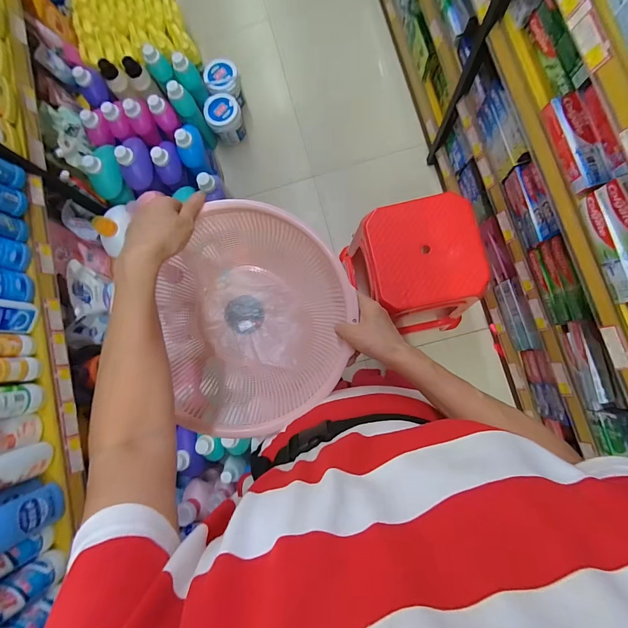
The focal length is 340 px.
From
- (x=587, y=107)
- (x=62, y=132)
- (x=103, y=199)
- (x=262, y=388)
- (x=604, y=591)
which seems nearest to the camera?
(x=604, y=591)

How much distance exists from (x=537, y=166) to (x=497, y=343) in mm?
666

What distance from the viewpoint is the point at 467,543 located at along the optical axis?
193 millimetres

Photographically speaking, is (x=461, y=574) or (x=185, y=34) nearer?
(x=461, y=574)

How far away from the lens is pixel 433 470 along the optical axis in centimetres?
25.1

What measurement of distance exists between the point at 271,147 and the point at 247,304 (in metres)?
1.22

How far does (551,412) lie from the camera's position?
103.4 cm

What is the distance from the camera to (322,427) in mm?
402

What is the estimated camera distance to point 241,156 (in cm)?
154.1

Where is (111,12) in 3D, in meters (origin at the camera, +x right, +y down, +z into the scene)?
(-0.852, -1.266, 1.418)

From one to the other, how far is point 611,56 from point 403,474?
0.74 meters

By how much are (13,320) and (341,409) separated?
35.41 inches

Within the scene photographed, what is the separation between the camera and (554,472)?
9.25 inches

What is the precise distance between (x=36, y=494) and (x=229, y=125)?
54.99 inches

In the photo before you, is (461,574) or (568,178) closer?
(461,574)

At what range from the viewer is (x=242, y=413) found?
1.642 ft

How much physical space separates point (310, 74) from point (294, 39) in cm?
22.4

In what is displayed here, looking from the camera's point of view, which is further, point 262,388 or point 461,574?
point 262,388

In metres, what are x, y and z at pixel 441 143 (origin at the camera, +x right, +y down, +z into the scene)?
(0.479, -0.640, 1.270)

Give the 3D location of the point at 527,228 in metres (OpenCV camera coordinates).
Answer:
(0.567, -0.226, 0.894)

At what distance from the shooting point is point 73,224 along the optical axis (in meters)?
1.19

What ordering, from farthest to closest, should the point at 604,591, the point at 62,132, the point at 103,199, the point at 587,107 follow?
1. the point at 103,199
2. the point at 62,132
3. the point at 587,107
4. the point at 604,591

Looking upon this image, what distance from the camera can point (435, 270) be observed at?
863 millimetres
